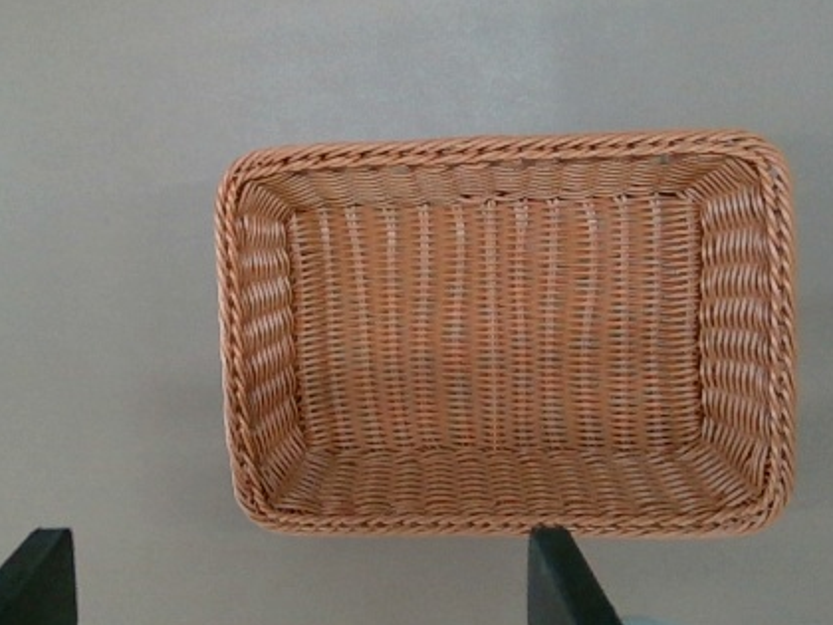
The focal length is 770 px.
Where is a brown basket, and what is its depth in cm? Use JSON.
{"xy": [488, 334], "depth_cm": 51.7}
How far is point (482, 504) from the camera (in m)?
0.479
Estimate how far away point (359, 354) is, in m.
0.530
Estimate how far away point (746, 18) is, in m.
0.491
